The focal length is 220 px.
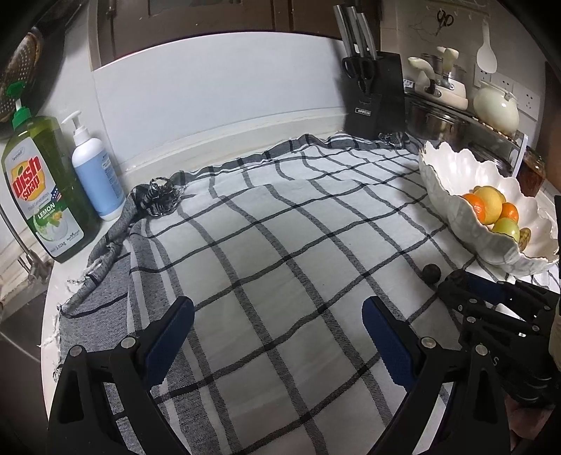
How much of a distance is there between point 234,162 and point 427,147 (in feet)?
1.07

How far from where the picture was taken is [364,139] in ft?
1.30

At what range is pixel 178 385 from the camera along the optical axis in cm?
12.0

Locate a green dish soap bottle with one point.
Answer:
(42, 189)

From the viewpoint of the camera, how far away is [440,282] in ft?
0.55

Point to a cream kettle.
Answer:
[496,107]

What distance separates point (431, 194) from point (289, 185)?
0.624 feet

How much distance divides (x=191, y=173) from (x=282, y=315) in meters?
0.28

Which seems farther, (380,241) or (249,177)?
(249,177)

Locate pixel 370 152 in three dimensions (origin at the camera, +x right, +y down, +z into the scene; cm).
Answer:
(18.5, -17.1, 38.0)

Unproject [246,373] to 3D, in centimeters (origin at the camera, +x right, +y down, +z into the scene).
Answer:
(-2.2, 9.6, 13.1)

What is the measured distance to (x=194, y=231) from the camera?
0.24 metres

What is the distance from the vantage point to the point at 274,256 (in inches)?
8.21

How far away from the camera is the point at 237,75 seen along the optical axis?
309mm

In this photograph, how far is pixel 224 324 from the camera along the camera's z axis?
0.522 feet

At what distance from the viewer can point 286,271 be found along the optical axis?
19.5 centimetres

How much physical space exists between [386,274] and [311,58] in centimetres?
45.3

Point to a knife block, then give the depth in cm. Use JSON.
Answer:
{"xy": [375, 95], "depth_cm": 35.4}

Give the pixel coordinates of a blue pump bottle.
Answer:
(95, 175)

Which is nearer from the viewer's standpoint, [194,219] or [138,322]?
[138,322]

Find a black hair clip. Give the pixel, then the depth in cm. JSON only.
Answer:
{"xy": [161, 200], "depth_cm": 27.0}

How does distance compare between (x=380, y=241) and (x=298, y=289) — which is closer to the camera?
(x=298, y=289)
